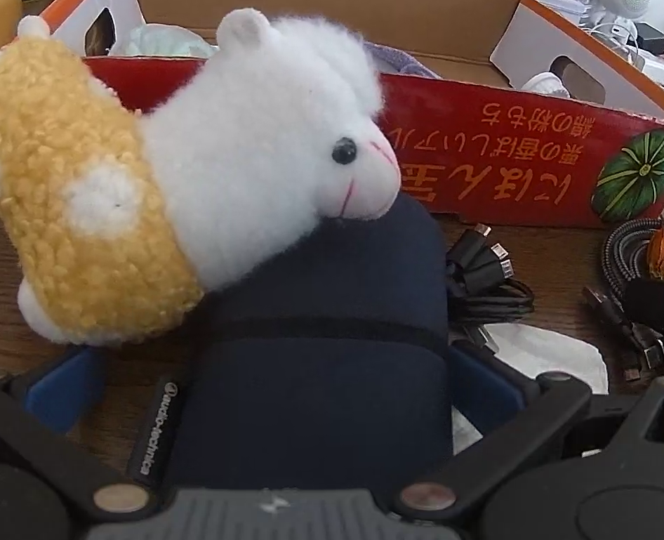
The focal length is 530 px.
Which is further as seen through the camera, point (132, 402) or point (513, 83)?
point (513, 83)

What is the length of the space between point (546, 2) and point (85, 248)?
22.02 inches

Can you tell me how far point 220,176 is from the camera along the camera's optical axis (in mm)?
121

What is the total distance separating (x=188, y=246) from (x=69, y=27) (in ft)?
0.504

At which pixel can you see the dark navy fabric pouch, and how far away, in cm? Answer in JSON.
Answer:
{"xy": [322, 345], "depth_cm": 12.8}

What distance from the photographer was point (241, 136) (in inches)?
4.72

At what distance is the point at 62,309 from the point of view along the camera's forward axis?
12.3cm

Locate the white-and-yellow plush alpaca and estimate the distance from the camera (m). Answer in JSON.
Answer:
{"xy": [168, 183], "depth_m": 0.122}

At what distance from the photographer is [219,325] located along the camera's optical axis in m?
0.140

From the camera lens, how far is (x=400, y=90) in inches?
7.10

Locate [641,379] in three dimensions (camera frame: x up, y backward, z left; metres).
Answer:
(-0.046, -0.181, -0.125)

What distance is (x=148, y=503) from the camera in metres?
0.059

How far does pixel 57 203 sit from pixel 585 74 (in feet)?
1.096

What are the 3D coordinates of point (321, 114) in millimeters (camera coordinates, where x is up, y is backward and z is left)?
(38, -124, 2)

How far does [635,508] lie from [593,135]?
0.194 meters

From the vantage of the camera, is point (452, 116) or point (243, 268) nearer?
point (243, 268)

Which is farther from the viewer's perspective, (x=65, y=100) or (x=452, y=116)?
(x=452, y=116)

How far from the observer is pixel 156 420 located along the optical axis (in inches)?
4.98

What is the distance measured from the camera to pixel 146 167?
0.401ft
